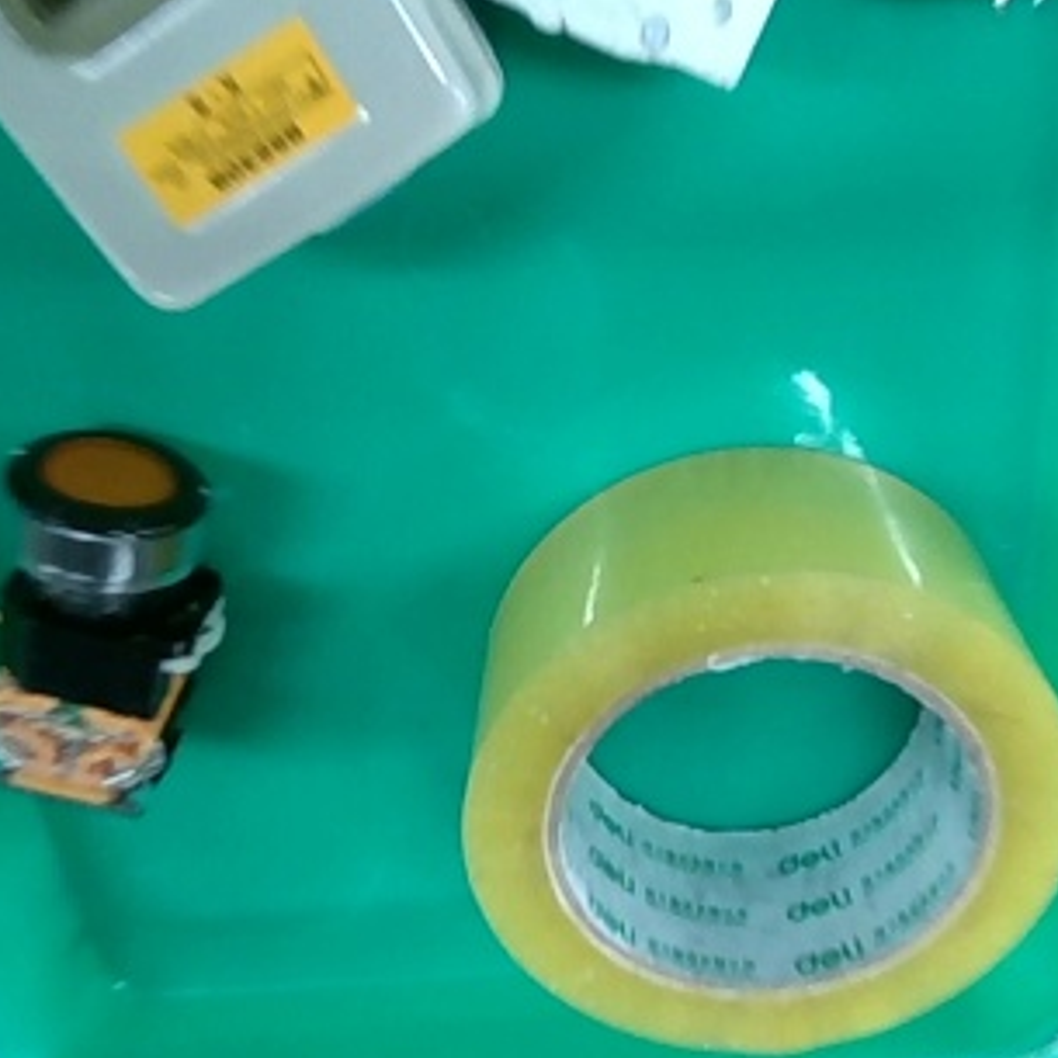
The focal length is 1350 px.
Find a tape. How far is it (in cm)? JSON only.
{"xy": [823, 931], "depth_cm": 27.5}
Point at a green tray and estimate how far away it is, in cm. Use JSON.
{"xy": [969, 220], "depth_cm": 23.0}
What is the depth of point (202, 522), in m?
0.24
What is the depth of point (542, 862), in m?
0.25
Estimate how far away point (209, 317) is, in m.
0.24
